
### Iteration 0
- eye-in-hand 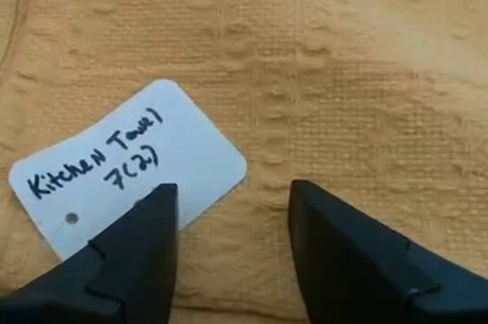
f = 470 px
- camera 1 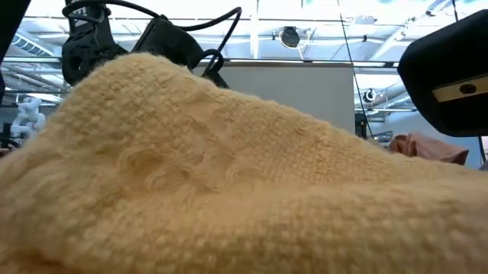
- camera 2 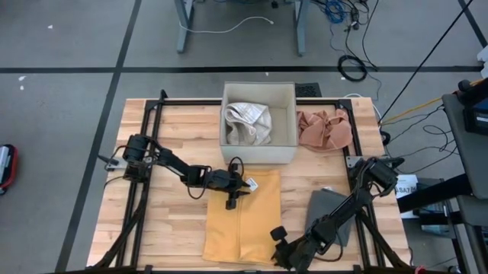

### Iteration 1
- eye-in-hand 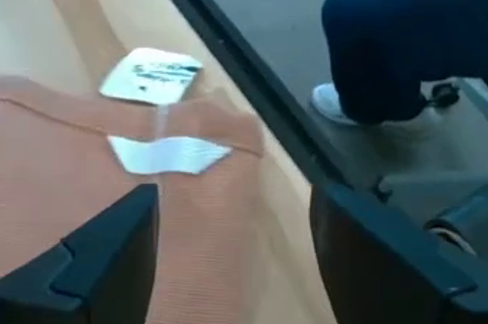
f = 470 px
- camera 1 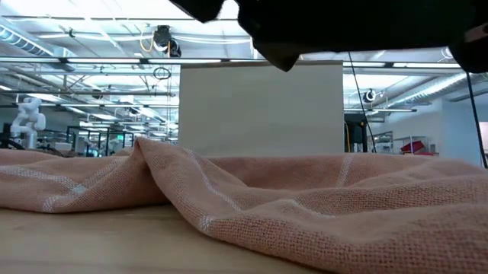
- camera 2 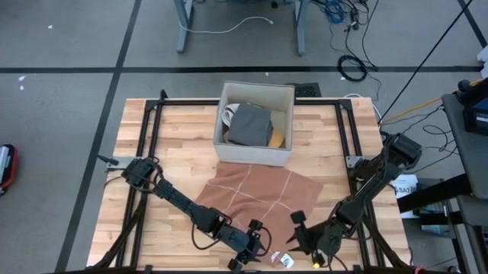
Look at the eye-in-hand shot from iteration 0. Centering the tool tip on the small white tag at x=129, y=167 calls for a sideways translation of 2.6 cm to the left.
